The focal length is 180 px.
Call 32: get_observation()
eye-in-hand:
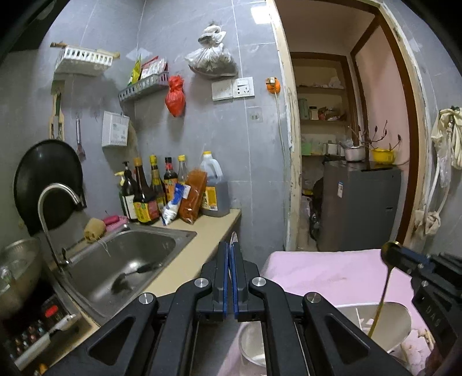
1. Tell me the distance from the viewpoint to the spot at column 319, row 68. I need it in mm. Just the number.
1415
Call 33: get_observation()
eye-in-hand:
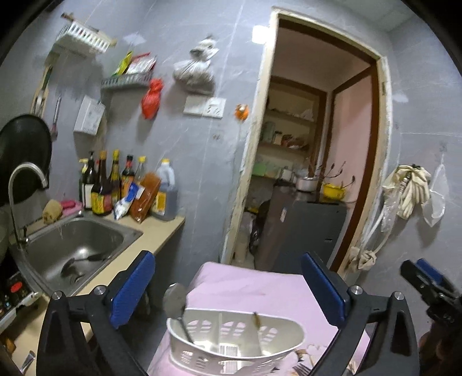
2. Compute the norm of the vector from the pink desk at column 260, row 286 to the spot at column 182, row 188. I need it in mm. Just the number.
534
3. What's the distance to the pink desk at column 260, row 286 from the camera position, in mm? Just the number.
438
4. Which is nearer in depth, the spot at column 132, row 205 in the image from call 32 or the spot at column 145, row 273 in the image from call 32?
spot at column 145, row 273 in the image from call 32
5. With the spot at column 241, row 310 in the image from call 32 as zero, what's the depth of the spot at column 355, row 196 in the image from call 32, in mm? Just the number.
844
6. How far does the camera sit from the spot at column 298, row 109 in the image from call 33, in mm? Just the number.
1829
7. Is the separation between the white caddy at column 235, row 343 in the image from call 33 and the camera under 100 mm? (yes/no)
No
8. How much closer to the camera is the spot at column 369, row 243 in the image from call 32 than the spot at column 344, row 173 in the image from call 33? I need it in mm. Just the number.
340
